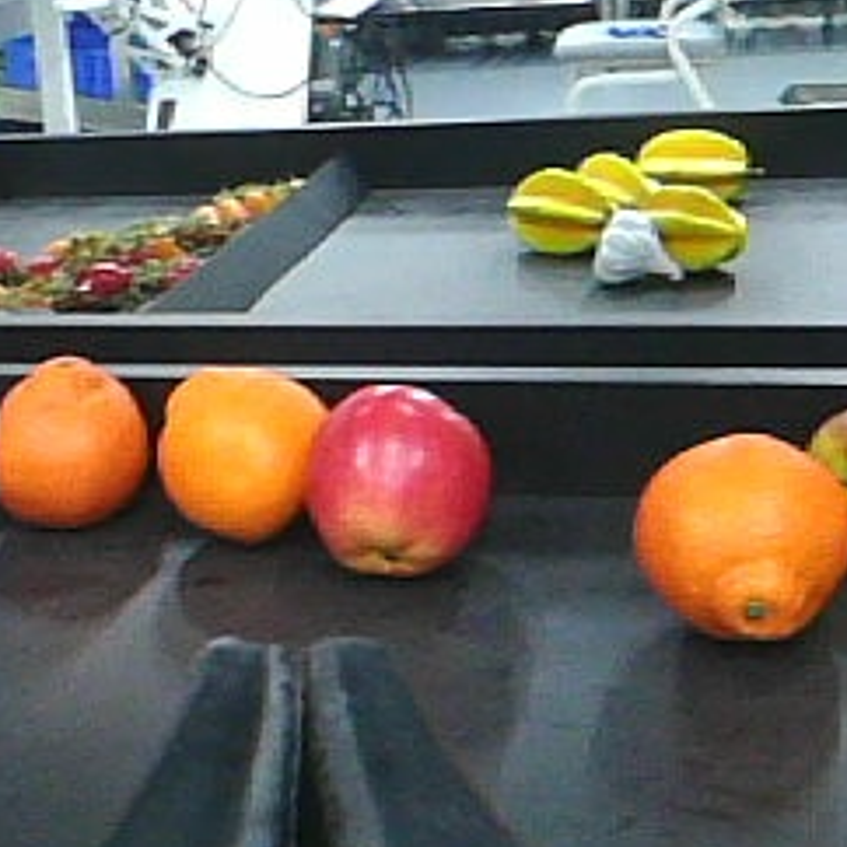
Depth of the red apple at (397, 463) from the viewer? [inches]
33.4 in
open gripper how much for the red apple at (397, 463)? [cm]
8.9 cm
